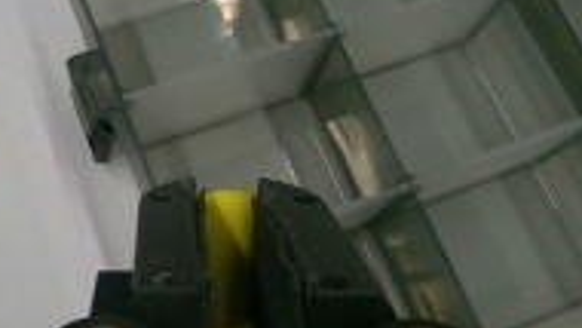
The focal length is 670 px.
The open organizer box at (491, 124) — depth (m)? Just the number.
0.242

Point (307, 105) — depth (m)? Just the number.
0.229

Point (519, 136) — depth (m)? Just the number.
0.241

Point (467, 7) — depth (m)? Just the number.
0.221

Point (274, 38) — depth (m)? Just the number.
0.234

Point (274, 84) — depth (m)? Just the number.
0.210

